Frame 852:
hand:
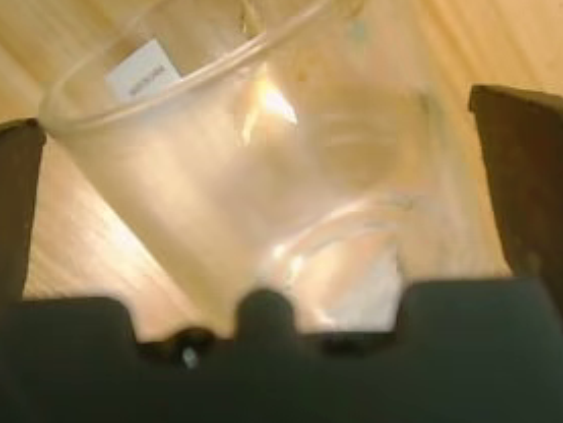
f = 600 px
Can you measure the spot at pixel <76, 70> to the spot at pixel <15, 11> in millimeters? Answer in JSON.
{"value_mm": 19}
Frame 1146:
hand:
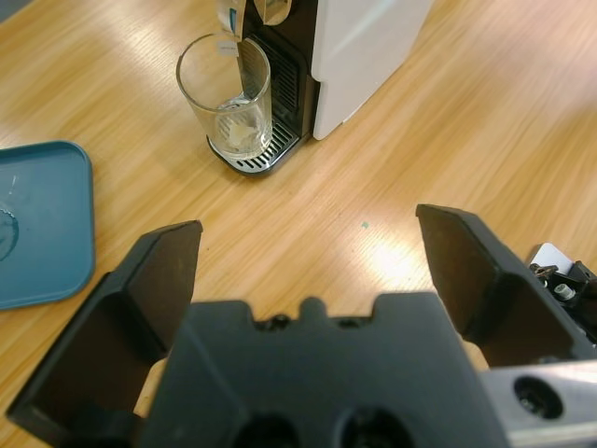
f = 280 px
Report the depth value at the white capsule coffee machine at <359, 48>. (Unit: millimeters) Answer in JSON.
{"value_mm": 229}
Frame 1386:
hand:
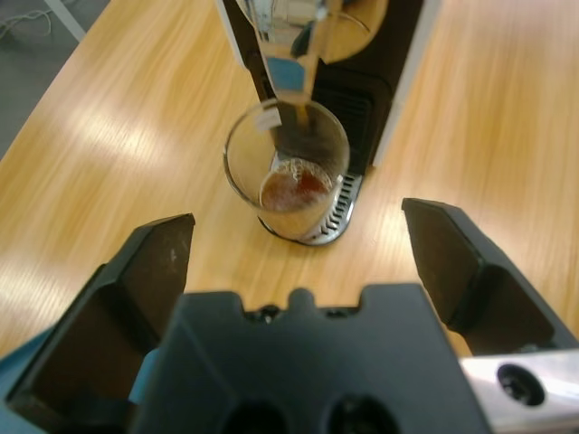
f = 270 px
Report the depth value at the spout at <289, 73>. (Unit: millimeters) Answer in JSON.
{"value_mm": 114}
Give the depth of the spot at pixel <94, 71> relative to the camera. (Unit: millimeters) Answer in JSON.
{"value_mm": 327}
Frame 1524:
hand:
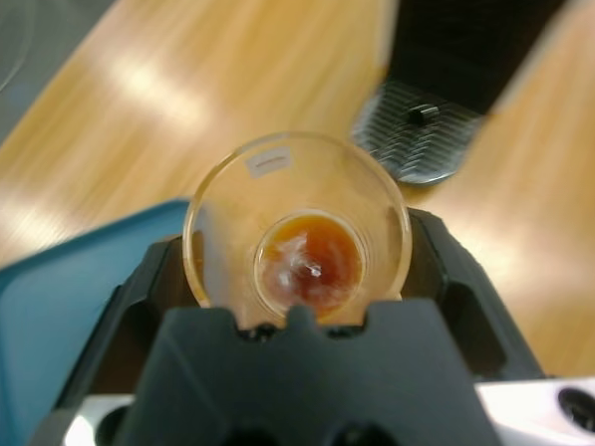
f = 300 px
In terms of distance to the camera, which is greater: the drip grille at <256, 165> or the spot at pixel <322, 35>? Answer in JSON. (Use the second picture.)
{"value": "drip grille at <256, 165>"}
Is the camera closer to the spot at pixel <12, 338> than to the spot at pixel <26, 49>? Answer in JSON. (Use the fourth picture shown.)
{"value": true}
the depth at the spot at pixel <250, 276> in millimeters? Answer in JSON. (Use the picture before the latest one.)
{"value_mm": 245}
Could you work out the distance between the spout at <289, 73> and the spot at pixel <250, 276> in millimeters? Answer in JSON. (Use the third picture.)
{"value_mm": 174}
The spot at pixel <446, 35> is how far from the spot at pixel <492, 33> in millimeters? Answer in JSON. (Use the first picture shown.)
{"value_mm": 14}
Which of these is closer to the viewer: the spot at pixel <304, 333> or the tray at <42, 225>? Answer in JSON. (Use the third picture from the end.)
{"value": "spot at pixel <304, 333>"}
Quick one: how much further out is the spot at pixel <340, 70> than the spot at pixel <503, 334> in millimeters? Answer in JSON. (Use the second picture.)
{"value_mm": 157}
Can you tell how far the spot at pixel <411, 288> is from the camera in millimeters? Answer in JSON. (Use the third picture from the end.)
{"value_mm": 302}
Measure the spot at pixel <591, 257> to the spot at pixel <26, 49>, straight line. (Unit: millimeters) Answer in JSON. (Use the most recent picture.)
{"value_mm": 2203}
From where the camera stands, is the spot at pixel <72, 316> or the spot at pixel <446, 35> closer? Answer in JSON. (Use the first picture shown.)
{"value": "spot at pixel <72, 316>"}
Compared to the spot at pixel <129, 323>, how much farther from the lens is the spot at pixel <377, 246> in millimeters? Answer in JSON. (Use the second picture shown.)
{"value_mm": 233}
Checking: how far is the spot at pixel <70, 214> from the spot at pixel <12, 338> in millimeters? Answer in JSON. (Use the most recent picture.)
{"value_mm": 118}
